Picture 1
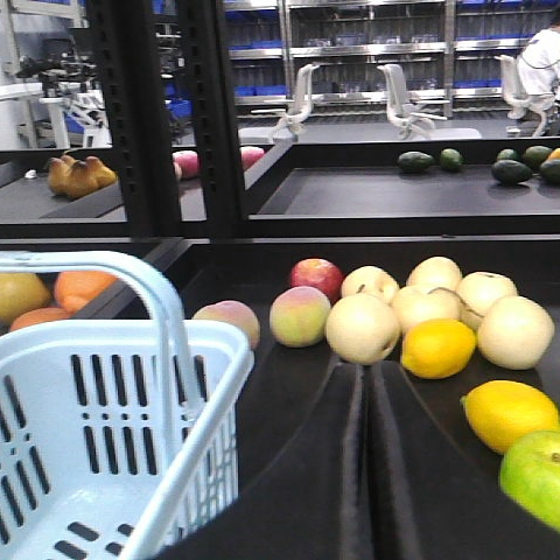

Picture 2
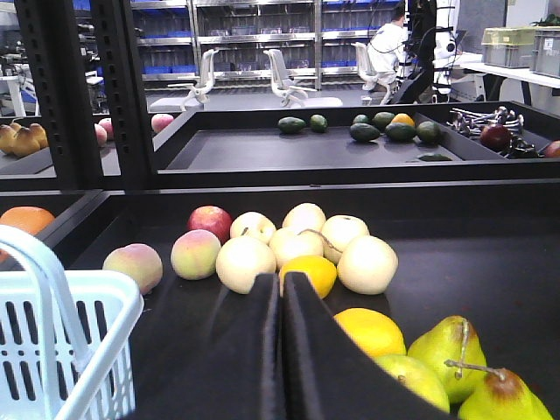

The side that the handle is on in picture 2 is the left.
